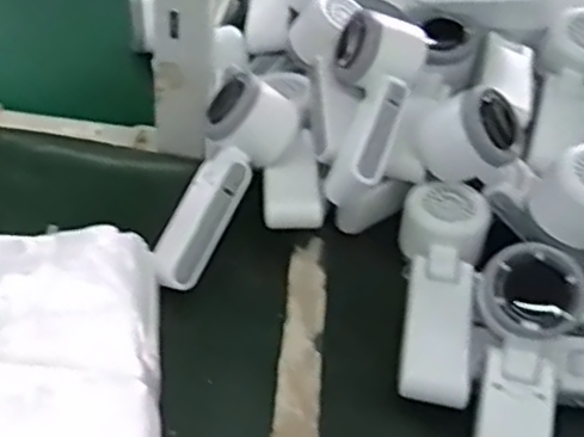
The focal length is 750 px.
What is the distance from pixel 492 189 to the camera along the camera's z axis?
56.7cm

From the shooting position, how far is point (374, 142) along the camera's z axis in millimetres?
538

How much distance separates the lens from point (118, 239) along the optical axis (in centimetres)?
52.0

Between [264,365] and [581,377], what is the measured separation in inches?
7.81

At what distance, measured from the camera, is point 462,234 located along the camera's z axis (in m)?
0.553

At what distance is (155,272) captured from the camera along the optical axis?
1.702 ft

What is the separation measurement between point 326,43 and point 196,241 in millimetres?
216

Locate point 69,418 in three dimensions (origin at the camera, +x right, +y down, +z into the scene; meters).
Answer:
(-0.129, 0.115, 0.431)

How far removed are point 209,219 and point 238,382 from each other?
11.3cm

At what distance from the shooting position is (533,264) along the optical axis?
504 millimetres

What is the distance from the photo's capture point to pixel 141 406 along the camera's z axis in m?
0.452

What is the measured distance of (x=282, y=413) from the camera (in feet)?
1.656

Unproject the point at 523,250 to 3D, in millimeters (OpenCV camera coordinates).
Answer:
(141, 18, 498)

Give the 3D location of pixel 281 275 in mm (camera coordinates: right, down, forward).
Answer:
(-10, 41, 568)

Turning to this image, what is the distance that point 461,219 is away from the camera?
0.558 m
